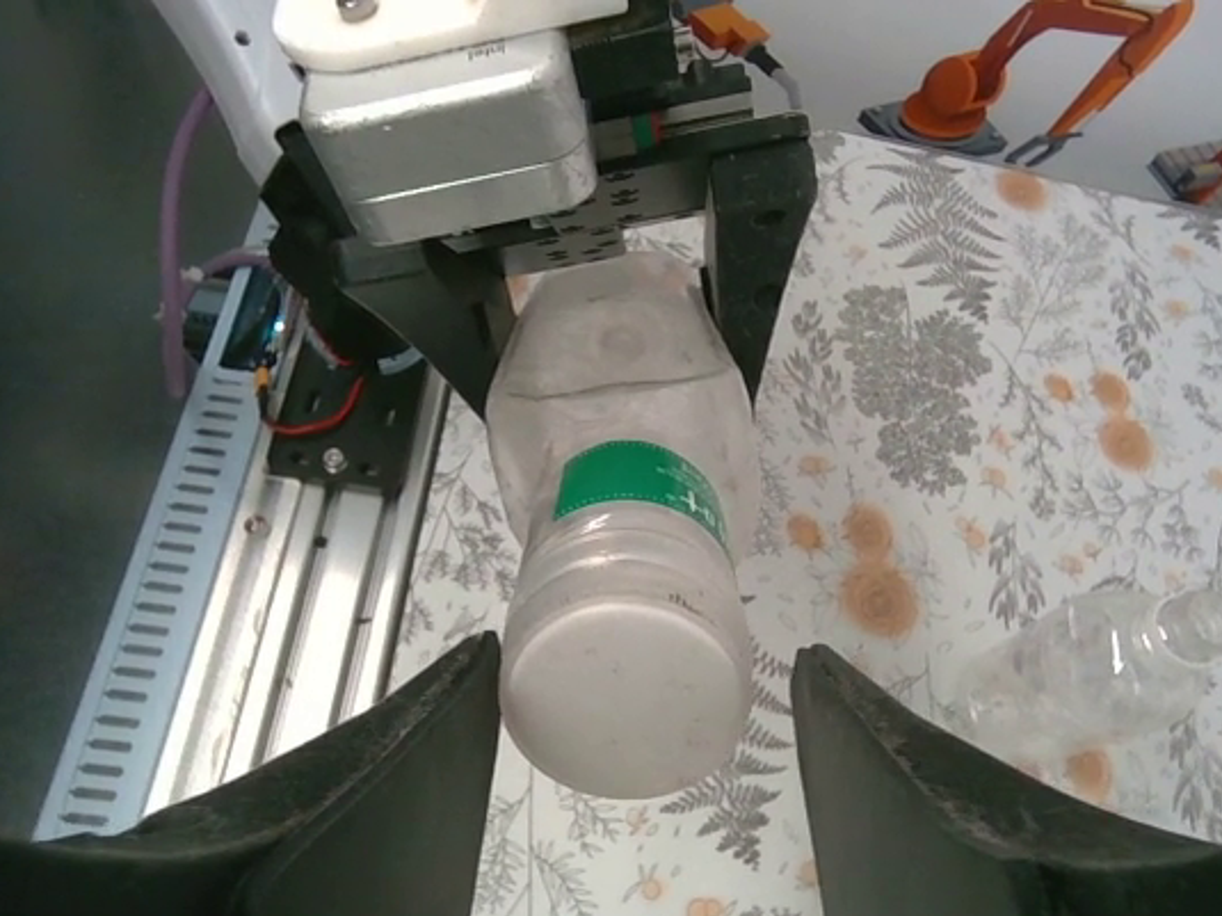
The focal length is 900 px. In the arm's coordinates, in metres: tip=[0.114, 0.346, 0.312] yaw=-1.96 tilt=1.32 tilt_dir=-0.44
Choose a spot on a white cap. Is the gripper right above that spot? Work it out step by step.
White cap: pixel (624, 686)
Going straight down, the gripper lands at: (644, 660)
Gap right in the picture ≈ -0.004 m
Gap up in the picture ≈ -0.008 m
Picture right, in the arm's axes = (cos(yaw), sin(yaw)) = (cos(-1.96), sin(-1.96)) = (-0.379, -0.925)
Picture up, in the arm's axes = (-sin(yaw), cos(yaw)) = (0.925, -0.379)
Move = gap right * picture right + gap up * picture up = -0.004 * (-0.379, -0.925) + (-0.008) * (0.925, -0.379) = (-0.006, 0.007) m
Target = tip + move = (0.114, 0.346) + (-0.006, 0.007) = (0.108, 0.353) m
Distance to move = sqrt((-0.006)^2 + 0.007^2) = 0.009 m
Lined up (within 0.02 m)? 0.009 < 0.02, so yes
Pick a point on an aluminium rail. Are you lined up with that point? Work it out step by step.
Aluminium rail: pixel (263, 617)
Going straight down, the gripper lands at: (644, 660)
Gap right in the picture ≈ -0.136 m
Gap up in the picture ≈ 0.110 m
Picture right, in the arm's axes = (cos(yaw), sin(yaw)) = (cos(-1.96), sin(-1.96)) = (-0.379, -0.925)
Picture up, in the arm's axes = (-sin(yaw), cos(yaw)) = (0.925, -0.379)
Move = gap right * picture right + gap up * picture up = -0.136 * (-0.379, -0.925) + 0.110 * (0.925, -0.379) = (0.153, 0.084) m
Target = tip + move = (0.114, 0.346) + (0.153, 0.084) = (0.267, 0.430) m
Distance to move = sqrt(0.153^2 + 0.084^2) = 0.175 m
Lined up (within 0.02 m)? 0.175 >= 0.02, so no
